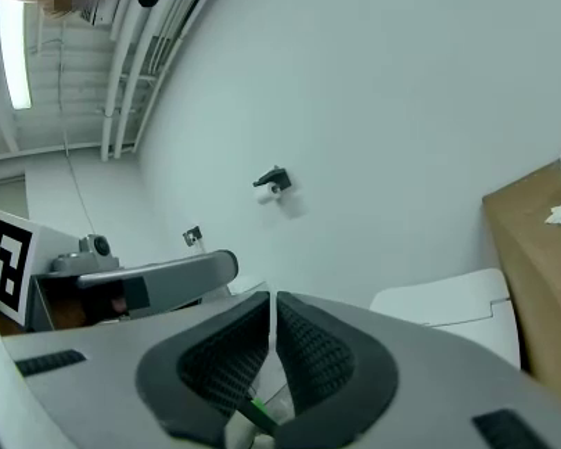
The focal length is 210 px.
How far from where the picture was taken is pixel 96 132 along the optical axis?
197.7 centimetres

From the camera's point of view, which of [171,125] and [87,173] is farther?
[87,173]

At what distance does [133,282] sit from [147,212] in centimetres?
286.9

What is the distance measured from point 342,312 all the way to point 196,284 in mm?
92

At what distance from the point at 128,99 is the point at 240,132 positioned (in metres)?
1.433

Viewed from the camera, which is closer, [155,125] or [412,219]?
[412,219]

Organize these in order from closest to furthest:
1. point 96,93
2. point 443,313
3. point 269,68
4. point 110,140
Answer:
point 443,313, point 269,68, point 96,93, point 110,140

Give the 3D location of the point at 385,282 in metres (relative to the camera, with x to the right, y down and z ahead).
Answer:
(0.459, 0.262, 0.874)

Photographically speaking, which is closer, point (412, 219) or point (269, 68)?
point (412, 219)

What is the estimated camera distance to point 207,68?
1143 mm

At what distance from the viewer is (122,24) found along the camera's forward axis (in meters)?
0.814

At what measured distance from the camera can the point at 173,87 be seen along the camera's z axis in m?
1.455

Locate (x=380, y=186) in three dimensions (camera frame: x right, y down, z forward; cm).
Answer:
(39.1, -13.9, 76.5)

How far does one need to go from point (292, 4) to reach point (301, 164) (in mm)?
807

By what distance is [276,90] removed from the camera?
0.896m

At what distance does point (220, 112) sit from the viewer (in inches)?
46.57

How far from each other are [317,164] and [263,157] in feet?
1.076

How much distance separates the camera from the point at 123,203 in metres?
2.272

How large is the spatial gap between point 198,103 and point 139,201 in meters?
1.789

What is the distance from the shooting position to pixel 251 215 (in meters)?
1.280

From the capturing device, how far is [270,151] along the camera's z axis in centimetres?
103.9

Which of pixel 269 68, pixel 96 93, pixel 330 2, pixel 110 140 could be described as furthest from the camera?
pixel 110 140

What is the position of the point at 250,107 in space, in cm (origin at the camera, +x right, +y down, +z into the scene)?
(-16.8, -64.2, 102.6)
